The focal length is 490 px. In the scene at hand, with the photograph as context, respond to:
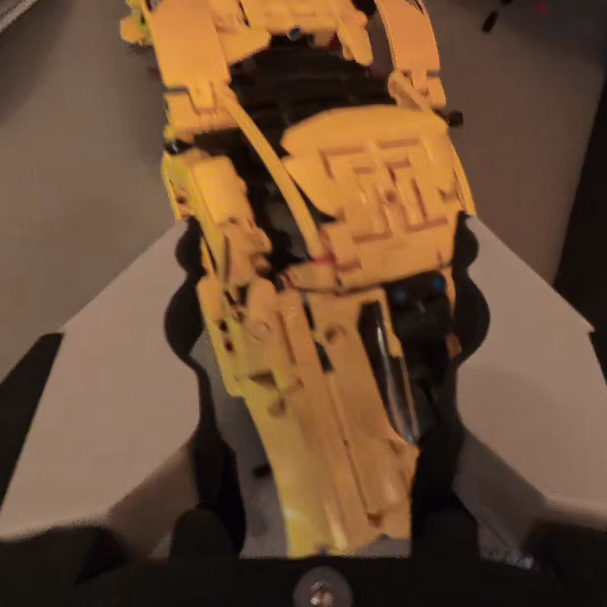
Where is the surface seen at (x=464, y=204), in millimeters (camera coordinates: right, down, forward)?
(62, -38, 177)

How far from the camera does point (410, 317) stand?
16.2 centimetres

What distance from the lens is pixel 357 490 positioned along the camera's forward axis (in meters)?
0.154

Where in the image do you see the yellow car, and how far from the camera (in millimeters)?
[294,184], 152 millimeters

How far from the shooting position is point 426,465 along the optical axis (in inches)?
6.50

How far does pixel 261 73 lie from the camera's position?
18.1 cm

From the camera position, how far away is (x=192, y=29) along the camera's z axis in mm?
174

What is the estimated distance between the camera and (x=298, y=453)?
154mm

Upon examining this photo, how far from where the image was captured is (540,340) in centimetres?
8.6

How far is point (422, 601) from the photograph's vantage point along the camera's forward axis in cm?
5.2

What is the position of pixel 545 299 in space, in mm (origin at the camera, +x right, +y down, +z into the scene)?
(49, -1, 95)
